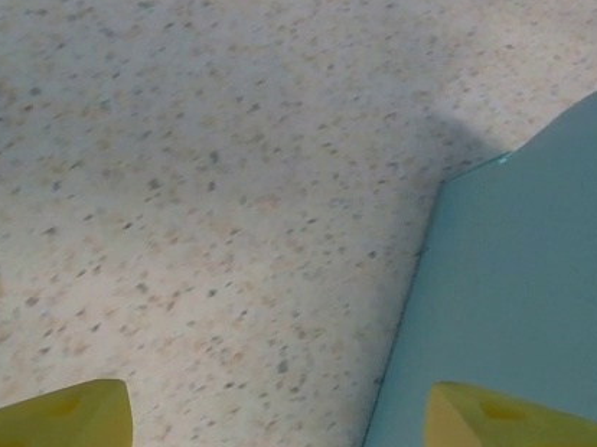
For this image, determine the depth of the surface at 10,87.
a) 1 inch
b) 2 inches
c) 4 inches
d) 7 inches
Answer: d
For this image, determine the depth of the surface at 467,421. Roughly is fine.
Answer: 3 inches.
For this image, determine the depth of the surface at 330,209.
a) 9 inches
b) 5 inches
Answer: a
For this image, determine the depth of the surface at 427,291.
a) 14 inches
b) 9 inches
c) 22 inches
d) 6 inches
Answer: b
